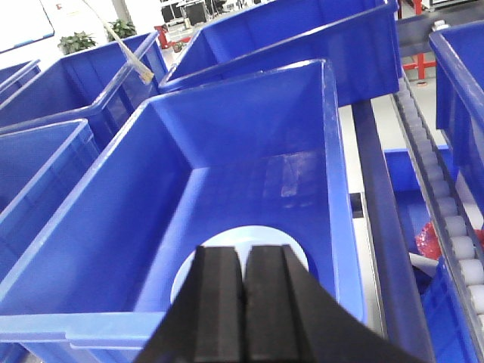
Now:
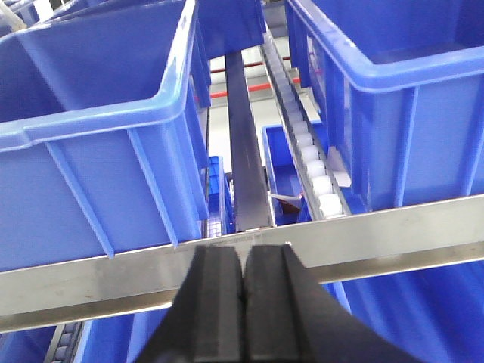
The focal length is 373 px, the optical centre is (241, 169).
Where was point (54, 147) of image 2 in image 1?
hidden
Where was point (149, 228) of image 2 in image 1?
out of view
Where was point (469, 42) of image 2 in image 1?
out of view
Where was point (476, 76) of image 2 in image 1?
out of view
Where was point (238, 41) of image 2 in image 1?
[369, 89]
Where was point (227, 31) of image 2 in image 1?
[357, 78]
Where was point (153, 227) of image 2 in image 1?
out of view
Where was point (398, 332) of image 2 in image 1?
out of view
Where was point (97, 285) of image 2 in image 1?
out of view
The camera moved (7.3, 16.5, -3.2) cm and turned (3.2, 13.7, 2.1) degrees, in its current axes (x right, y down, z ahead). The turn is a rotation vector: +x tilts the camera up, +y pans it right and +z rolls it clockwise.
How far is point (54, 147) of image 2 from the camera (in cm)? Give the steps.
In image 1: hidden, so can't triangulate
Depth ≈ 29.5 cm
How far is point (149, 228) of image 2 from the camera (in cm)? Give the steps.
In image 1: out of view, so can't triangulate
Depth ≈ 35.5 cm
